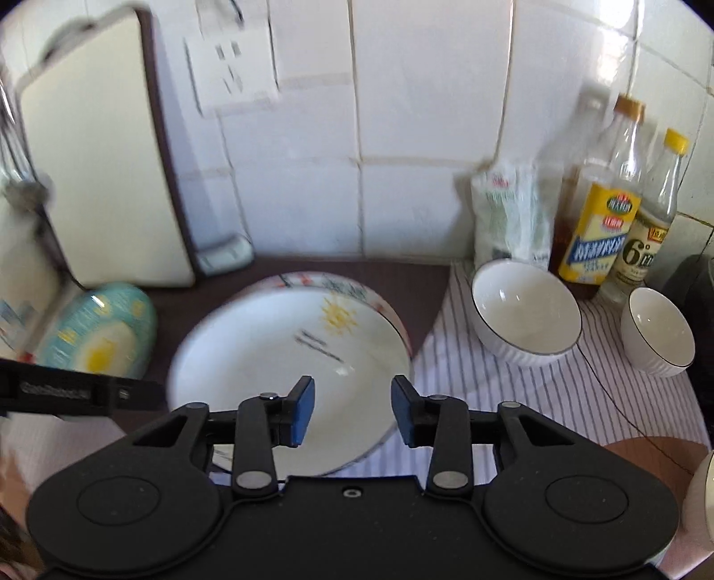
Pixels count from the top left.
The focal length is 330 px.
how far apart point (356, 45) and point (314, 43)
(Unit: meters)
About 0.039 m
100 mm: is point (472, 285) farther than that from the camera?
Yes
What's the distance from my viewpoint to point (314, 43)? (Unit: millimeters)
About 236 mm
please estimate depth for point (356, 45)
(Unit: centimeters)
About 23.5 cm
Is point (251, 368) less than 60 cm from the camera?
Yes
